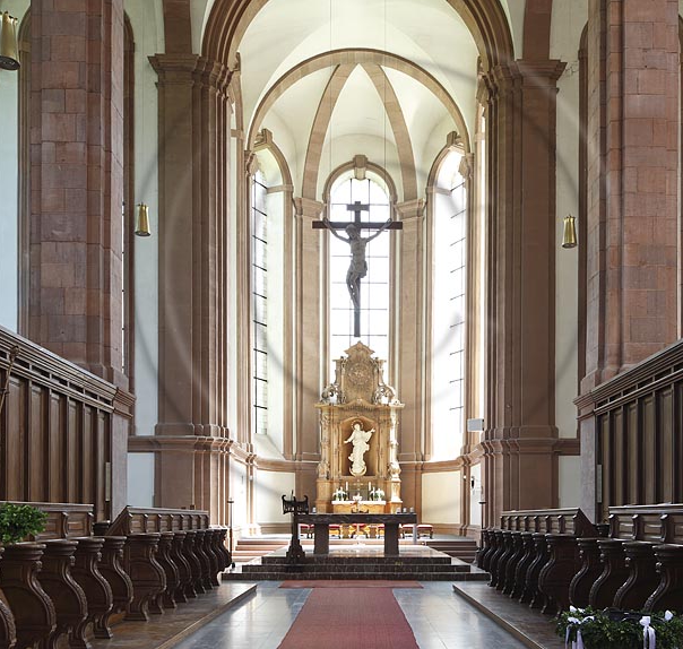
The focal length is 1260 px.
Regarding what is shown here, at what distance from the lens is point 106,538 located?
9.20 metres

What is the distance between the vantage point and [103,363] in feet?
41.9

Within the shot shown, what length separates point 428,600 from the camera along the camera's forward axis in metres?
13.8

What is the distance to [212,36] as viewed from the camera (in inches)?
838

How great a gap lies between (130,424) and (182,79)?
19.2ft

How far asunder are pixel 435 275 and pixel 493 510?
1144cm

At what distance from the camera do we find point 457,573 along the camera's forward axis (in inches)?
697

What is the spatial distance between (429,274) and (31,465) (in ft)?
73.4

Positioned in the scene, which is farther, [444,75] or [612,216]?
[444,75]

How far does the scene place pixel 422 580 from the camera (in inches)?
683

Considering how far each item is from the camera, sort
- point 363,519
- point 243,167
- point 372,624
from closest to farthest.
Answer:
1. point 372,624
2. point 363,519
3. point 243,167

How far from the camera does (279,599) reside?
13878 mm

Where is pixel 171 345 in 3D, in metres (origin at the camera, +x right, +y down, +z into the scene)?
(-2.81, 0.34, 20.97)

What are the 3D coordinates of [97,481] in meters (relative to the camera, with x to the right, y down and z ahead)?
(-2.46, 1.58, 12.90)

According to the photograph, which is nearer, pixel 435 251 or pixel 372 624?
pixel 372 624

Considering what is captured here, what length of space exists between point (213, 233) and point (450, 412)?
1158 centimetres

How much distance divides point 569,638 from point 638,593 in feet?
7.38

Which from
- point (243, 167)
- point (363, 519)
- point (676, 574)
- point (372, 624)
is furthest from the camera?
point (243, 167)

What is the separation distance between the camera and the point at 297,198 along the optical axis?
32.9 meters

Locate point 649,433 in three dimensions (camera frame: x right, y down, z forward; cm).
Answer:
(268, 95, 1095)

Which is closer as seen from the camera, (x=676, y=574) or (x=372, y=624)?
(x=676, y=574)

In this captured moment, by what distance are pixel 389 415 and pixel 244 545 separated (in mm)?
8033

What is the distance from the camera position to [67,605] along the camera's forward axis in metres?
7.78
